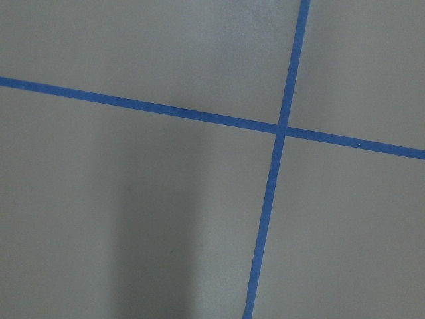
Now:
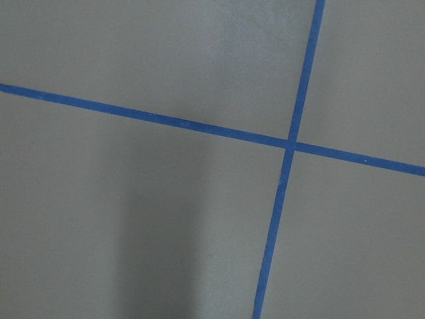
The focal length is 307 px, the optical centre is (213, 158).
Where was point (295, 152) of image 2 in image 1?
[286, 137]
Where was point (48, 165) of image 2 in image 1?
[32, 157]
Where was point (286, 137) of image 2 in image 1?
[276, 122]
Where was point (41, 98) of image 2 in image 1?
[22, 88]
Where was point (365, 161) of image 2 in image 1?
[358, 144]
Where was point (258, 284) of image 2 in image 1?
[251, 273]
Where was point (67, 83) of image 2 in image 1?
[49, 71]
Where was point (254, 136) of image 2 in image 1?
[244, 122]
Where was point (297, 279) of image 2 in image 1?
[291, 268]
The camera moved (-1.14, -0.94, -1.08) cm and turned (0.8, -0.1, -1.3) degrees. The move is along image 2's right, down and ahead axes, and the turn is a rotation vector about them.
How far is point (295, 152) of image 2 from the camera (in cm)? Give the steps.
Same point in image 1: (286, 137)
Lens distortion: small
Corrected for the turn = (286, 137) rotated by (-0.8, 0.1, 1.3) degrees = (287, 143)
Shift in y = 143 - 152 = -9 px, too small to triangulate
Depth by eye: about 34.0 cm
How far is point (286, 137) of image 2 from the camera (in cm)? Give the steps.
Same point in image 1: (276, 122)
Lens distortion: small
Corrected for the turn = (276, 122) rotated by (-0.8, 0.1, 1.3) degrees = (277, 128)
Shift in x = 277 - 286 = -9 px, too small to triangulate
Depth by eye: about 34.1 cm
